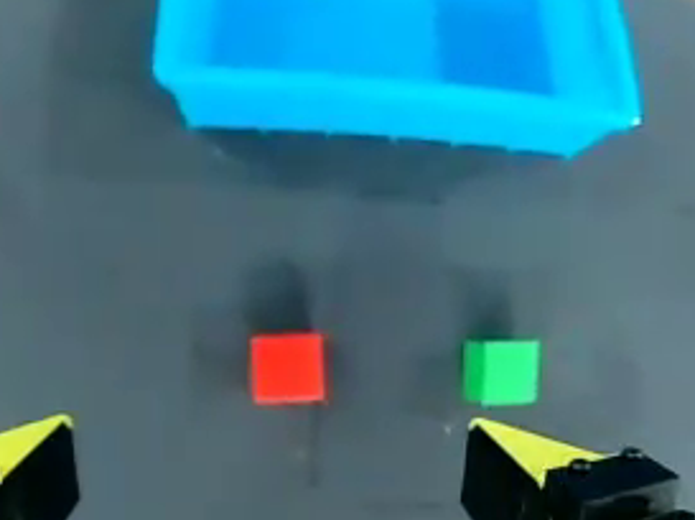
If the wrist rolled 180 degrees so the camera is upside down, would the red cube at (288, 363) show up to the right or left of the small green cube at (497, 368)?
Answer:
right
A box must be placed so both the small green cube at (497, 368) and the red cube at (288, 363) are to its right in the image. Which one should it sit just beside, the small green cube at (497, 368) or the red cube at (288, 363)?
Answer:
the red cube
